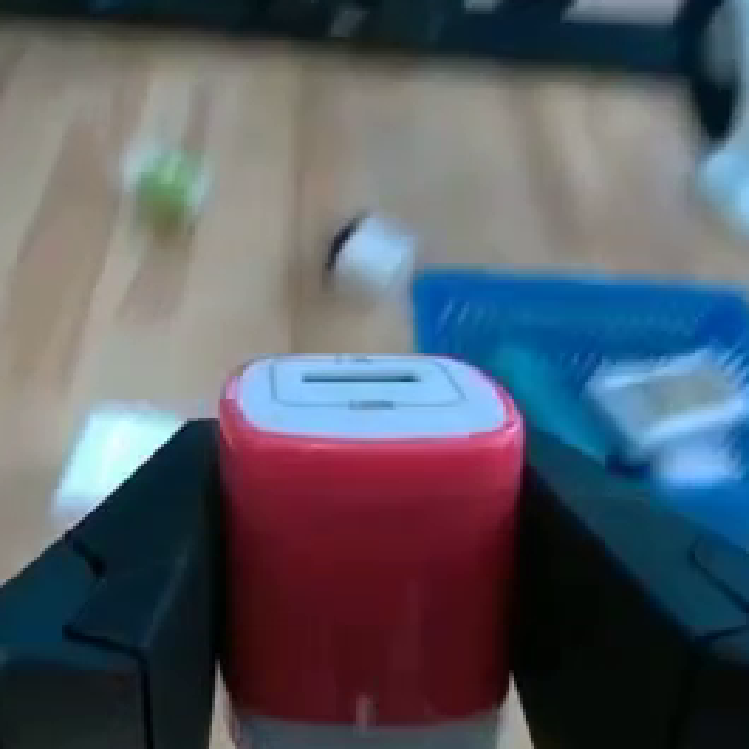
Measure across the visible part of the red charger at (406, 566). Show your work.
Real span ~ 2.7 cm
Edge pixels: (227, 566), (512, 566)
Apparent span = 512 - 227 = 285 px
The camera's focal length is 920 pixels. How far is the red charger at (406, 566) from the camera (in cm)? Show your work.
Depth = focal length * real span / apparent span = 920 * 2.7 / 285 = 8.7 cm
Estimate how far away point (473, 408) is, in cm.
9.3
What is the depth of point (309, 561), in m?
0.085
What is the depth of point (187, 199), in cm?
49.1
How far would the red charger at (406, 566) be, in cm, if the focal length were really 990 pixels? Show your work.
Depth = focal length * real span / apparent span = 990 * 2.7 / 285 = 9.4 cm
